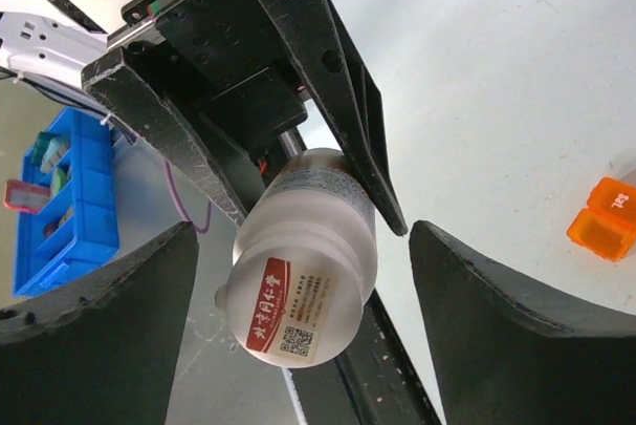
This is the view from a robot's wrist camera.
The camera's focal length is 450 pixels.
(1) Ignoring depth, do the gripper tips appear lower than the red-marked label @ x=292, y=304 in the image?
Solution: No.
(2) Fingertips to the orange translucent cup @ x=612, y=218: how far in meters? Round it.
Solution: About 0.31m.
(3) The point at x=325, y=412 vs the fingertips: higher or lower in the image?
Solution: In the image, the point at x=325, y=412 appears lower than the fingertips.
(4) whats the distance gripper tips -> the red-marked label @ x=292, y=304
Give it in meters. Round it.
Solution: About 0.03m straight-line.
